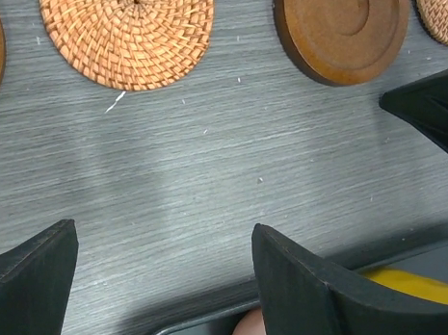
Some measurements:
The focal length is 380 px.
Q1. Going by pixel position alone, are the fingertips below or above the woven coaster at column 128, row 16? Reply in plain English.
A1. In the photo, the fingertips are below the woven coaster at column 128, row 16.

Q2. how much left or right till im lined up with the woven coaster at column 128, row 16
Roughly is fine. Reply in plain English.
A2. Looks like 0.02 m left.

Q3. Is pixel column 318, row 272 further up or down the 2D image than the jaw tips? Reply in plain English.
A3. In the 2D image, pixel column 318, row 272 appears further down.

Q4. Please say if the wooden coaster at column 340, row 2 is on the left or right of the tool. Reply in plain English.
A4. right

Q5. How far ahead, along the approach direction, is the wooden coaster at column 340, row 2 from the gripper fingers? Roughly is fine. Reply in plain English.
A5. 0.19 m or so.

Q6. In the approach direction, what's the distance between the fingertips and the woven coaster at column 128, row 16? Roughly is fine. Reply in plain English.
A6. It's 0.14 m.

